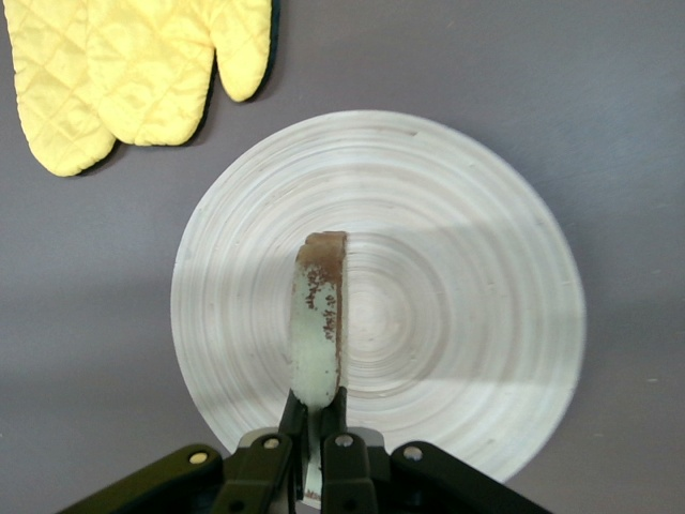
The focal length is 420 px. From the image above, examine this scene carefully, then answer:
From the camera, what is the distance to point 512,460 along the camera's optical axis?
11.51 inches

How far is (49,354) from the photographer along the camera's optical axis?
0.42 meters

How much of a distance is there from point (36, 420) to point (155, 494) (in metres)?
0.45

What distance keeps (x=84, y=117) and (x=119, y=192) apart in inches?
2.75

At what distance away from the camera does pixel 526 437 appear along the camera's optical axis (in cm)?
29.0

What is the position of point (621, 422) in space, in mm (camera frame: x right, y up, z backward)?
(208, -123, -309)

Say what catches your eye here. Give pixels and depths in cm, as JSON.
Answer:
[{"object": "plate", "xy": [460, 321], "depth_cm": 31.2}, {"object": "toast", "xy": [318, 332], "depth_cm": 13.7}]

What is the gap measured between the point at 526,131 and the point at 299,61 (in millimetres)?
186

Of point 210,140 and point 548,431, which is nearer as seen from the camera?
point 548,431

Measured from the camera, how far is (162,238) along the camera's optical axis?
37.5 cm

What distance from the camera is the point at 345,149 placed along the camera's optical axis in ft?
0.98

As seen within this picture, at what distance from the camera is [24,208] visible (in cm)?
40.5

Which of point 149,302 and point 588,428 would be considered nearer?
point 588,428

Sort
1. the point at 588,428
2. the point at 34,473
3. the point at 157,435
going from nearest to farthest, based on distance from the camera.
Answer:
1. the point at 588,428
2. the point at 157,435
3. the point at 34,473

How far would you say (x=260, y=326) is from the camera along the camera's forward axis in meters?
0.34

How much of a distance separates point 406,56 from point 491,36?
2.49 inches

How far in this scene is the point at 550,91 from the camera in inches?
11.71

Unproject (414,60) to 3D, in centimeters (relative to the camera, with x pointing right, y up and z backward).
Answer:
(5.3, 15.2, -31.6)
